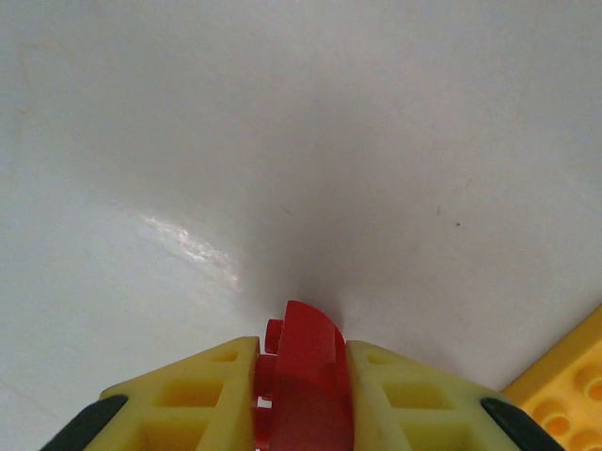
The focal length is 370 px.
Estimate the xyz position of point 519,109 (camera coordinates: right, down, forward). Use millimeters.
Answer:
(61, -32, 101)

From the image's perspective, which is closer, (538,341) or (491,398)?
(491,398)

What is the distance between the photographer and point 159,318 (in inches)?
4.82

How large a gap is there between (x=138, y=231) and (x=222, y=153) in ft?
0.12

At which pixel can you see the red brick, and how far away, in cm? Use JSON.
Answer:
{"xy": [302, 377], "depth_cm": 8.1}

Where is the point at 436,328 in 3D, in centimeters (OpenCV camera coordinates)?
(4.4, 3.3, 11.7)

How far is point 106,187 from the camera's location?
0.370ft

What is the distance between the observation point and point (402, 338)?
0.12 m

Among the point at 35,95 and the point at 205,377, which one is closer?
the point at 205,377

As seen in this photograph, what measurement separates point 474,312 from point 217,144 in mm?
94

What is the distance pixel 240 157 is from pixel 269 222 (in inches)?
0.83

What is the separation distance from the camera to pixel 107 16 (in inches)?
3.98

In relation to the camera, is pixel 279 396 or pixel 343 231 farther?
pixel 343 231

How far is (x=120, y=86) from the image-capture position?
0.345 ft

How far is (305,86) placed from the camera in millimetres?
102

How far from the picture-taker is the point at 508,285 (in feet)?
0.37

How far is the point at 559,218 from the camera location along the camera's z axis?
107mm

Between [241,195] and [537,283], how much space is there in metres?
0.09
